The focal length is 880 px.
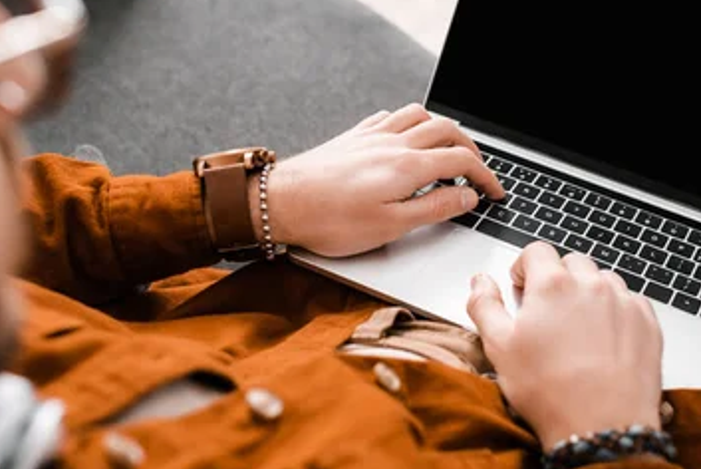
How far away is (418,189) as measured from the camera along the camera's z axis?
2.42ft

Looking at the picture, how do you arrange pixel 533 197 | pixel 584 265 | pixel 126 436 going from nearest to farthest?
pixel 126 436, pixel 584 265, pixel 533 197

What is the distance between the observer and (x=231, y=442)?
1.61 ft

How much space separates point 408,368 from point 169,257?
0.26 m

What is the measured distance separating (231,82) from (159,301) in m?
0.34

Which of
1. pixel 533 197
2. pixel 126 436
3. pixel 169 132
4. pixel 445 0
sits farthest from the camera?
pixel 445 0

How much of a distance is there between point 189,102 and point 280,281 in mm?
335

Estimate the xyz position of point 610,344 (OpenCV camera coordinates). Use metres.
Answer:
(0.17, 0.07, 0.59)

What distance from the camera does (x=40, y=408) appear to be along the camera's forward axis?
1.37 feet

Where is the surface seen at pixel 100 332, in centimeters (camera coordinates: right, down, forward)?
(-15, 6, 54)

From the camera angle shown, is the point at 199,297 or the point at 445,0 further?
the point at 445,0

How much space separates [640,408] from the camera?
1.84 ft

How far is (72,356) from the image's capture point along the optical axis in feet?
1.71

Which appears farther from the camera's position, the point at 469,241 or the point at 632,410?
the point at 469,241

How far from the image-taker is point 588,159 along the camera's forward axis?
843 mm

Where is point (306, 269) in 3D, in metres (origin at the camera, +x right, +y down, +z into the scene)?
(-0.04, 0.03, 0.78)

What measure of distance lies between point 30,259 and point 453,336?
343mm

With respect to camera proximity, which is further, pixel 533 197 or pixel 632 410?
pixel 533 197

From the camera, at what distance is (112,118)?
3.28 feet

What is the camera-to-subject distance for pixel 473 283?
0.71 m

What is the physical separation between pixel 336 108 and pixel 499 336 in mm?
471

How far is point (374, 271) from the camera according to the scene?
0.74 metres

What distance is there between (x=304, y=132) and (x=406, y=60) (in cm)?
17
